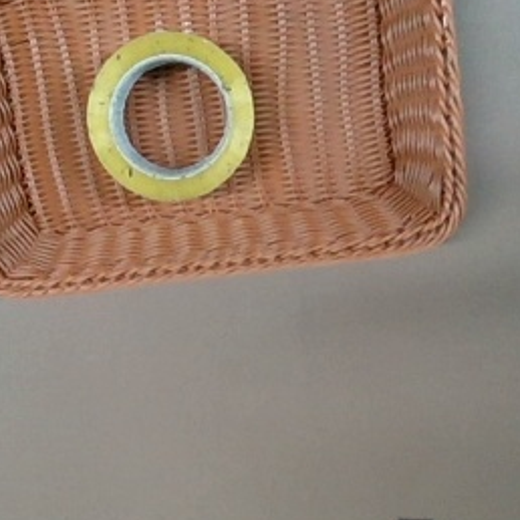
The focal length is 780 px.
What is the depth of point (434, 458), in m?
0.621
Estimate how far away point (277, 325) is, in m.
0.606
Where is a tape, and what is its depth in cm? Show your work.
Location: (170, 115)
Edge pixels: (170, 33), (170, 200)
Apparent span = 200 - 33 = 167 px
Physical span ≈ 11.2 cm
Distance = focal length · physical span / apparent span = 780 · 11.2 / 167 = 52.3 cm
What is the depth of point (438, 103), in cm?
51.2
